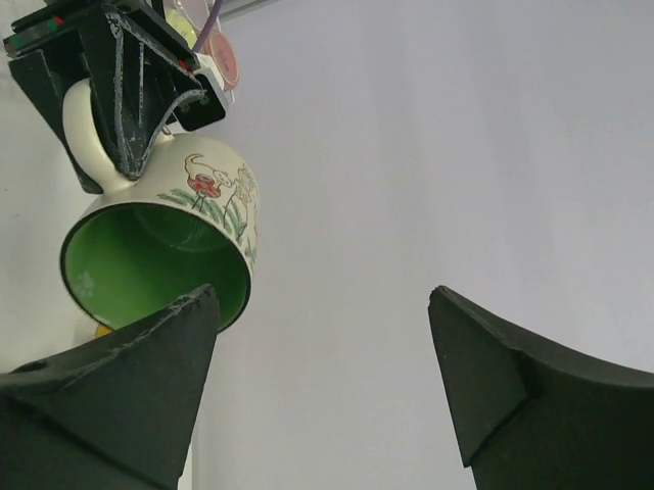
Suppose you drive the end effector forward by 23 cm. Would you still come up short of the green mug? No
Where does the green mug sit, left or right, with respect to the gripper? left
